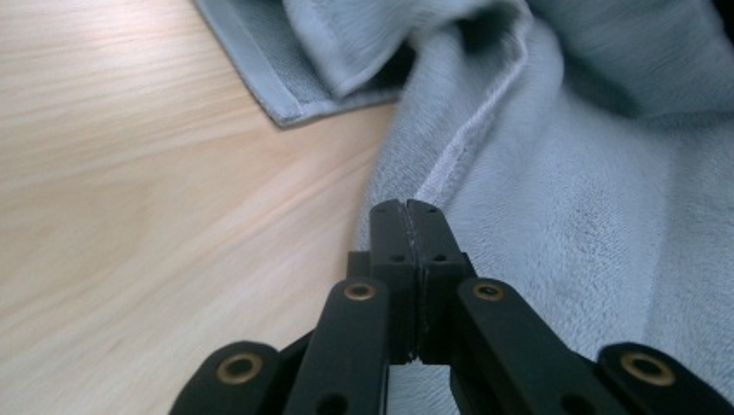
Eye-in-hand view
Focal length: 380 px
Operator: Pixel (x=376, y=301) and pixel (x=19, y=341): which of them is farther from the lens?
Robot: As for pixel (x=376, y=301) and pixel (x=19, y=341), the farther away is pixel (x=19, y=341).
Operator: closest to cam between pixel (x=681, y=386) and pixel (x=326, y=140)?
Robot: The nearer to the camera, of pixel (x=681, y=386) and pixel (x=326, y=140), is pixel (x=681, y=386).
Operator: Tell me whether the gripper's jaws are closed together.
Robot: Yes, they are closed.
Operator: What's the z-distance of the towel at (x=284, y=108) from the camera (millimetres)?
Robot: The towel at (x=284, y=108) sits 169mm from the camera.
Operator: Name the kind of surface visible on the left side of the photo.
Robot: Light wood-grain surface
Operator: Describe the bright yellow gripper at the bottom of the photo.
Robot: The gripper is black, not bright yellow, with brass-coloured rings at its joints.
